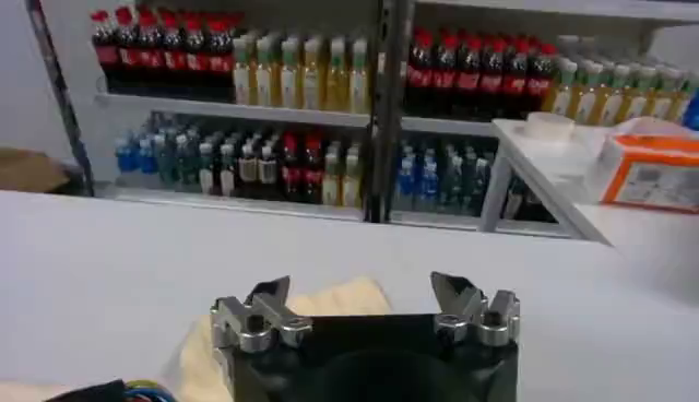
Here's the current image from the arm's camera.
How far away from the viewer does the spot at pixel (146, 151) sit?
1.228 meters
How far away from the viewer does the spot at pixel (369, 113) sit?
1.135 meters
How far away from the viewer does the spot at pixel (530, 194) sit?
1.209 meters
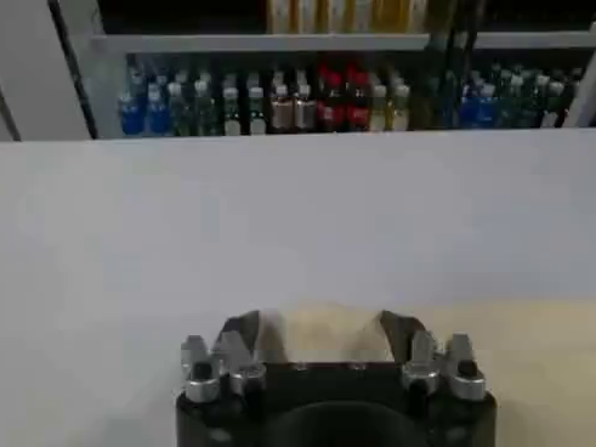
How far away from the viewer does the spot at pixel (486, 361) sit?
0.213 meters
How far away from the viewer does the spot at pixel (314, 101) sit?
1.169 meters
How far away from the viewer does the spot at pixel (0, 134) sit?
1.773 meters
